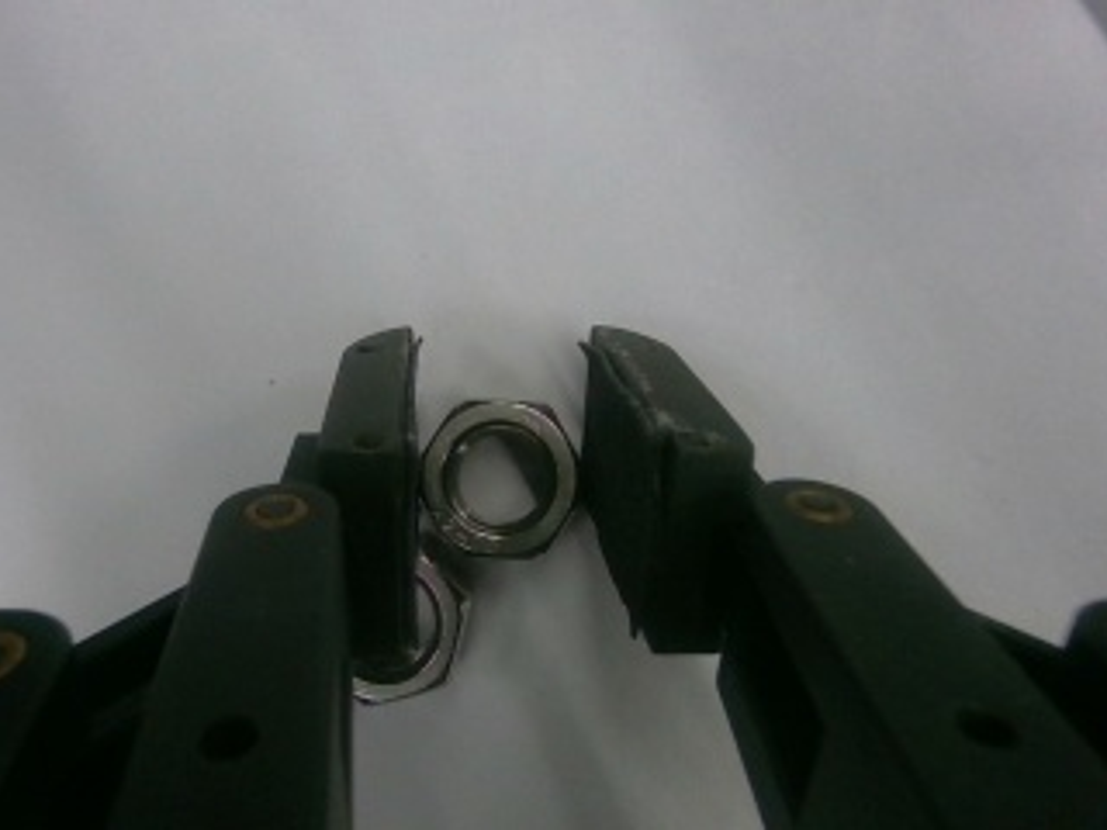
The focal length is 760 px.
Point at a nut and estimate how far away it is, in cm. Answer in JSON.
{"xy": [517, 423], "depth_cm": 8.8}
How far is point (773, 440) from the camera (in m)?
0.107
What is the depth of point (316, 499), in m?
0.073
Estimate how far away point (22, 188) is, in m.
0.122
